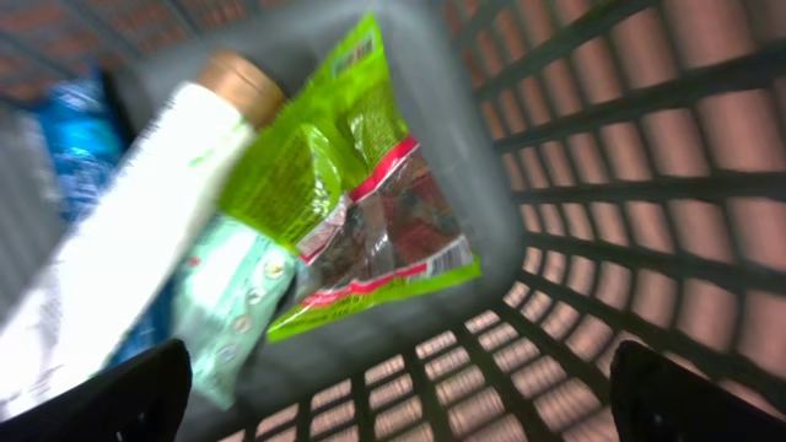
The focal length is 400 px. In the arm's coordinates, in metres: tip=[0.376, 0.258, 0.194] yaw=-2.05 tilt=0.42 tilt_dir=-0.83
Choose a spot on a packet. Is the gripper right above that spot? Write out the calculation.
Packet: at (332, 188)
Spot straight below the gripper: (356, 265)
Offset right in the picture ≈ -0.014 m
Offset up in the picture ≈ 0.045 m
Picture right, in the arm's axes = (cos(yaw), sin(yaw)) = (cos(-2.05), sin(-2.05)) = (-0.461, -0.887)
Picture up, in the arm's axes = (-sin(yaw), cos(yaw)) = (0.887, -0.461)
Move = offset right × picture right + offset up × picture up = -0.014 × (-0.461, -0.887) + 0.045 × (0.887, -0.461) = (0.046, -0.008) m
Goal = tip + move = (0.376, 0.258) + (0.046, -0.008) = (0.422, 0.250) m
Distance to move = √(0.046² + (-0.008)²) = 0.047 m
Lined up (within 0.02 m)? 0.047 ≥ 0.02, so no
